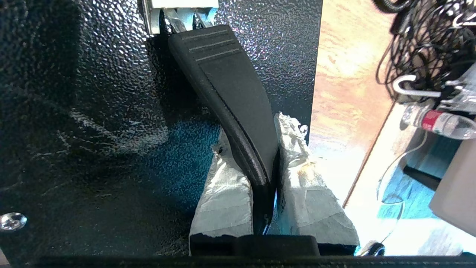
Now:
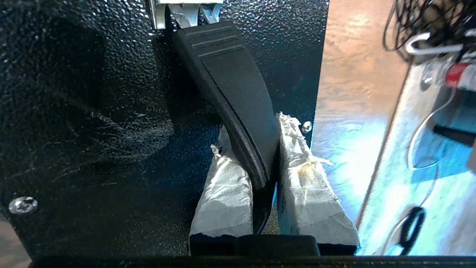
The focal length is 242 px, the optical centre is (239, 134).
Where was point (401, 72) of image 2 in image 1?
[386, 106]
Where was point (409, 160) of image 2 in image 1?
[380, 194]
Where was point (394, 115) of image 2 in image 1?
[373, 146]
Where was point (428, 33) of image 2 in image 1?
[414, 76]
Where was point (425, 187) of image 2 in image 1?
[388, 225]
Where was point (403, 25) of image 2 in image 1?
[394, 64]
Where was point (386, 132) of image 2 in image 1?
[363, 161]
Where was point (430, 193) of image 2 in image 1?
[391, 232]
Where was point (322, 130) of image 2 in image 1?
[310, 142]
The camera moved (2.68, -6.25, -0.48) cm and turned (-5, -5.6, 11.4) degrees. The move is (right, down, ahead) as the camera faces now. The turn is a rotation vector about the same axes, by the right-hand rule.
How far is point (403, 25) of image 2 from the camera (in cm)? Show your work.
In image 1: (394, 64)
Lens distortion: small
Corrected for the turn = (394, 64) rotated by (5, 5.6, -11.4) degrees = (415, -1)
Parallax in y = -1 - 25 = -26 px
Pixels from centre = -1 - 134 = -135 px
Depth = (focal length * move down - pixels from centre * move ahead) / parallax = (242 * (-6.25) - (-135) * (-0.48)) / (-26) = (-1512.5 - 64.8) / (-26) = -1577.3 / (-26) = 60.7 cm
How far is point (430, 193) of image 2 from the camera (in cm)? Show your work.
In image 1: (391, 232)
Lens distortion: small
Corrected for the turn = (391, 232) rotated by (5, 5.6, -11.4) degrees = (437, 179)
Parallax in y = 179 - 193 = -14 px
Pixels from centre = 179 - 134 = 45 px
Depth = (focal length * move down - pixels from centre * move ahead) / parallax = (242 * (-6.25) - 45 * (-0.48)) / (-14) = (-1512.5 - (-21.6)) / (-14) = -1490.9 / (-14) = 106.5 cm
